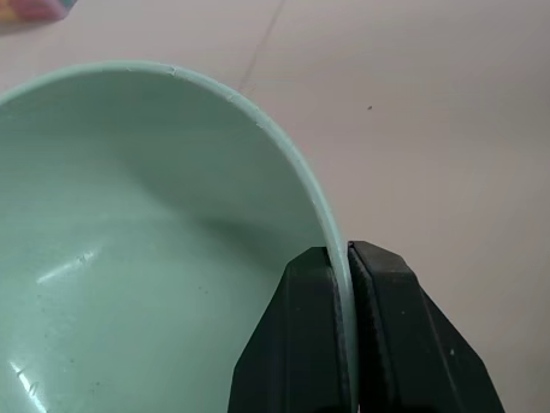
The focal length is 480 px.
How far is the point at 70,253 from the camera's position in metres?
0.145

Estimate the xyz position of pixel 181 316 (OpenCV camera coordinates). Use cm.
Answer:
(-2.6, 3.1, 13.4)

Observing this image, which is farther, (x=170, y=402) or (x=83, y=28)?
(x=83, y=28)

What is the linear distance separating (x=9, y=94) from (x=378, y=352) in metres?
0.105

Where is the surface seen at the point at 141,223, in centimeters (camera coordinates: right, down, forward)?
(-3.9, 0.5, 14.0)

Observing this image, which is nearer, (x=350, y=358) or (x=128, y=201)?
(x=350, y=358)

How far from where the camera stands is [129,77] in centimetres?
10.6

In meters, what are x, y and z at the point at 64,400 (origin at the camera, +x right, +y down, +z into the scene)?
(-0.060, 0.056, 0.136)

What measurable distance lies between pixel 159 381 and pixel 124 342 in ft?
0.052

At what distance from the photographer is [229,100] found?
94 mm

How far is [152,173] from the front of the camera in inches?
5.15

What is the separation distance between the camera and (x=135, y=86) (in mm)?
107

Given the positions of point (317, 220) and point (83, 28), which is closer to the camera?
point (317, 220)

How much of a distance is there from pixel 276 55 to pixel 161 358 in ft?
0.524

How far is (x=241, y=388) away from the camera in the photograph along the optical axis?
6.2 cm

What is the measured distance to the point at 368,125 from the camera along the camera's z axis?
0.187 meters

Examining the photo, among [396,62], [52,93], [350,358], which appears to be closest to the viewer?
[350,358]

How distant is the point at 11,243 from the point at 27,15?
309 millimetres

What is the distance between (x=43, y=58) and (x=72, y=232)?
0.807 feet

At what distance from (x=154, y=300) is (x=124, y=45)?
21.8 centimetres

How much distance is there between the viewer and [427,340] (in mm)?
64

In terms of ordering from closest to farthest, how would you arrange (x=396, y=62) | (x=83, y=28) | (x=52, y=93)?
(x=52, y=93), (x=396, y=62), (x=83, y=28)

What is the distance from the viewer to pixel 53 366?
13.9 centimetres
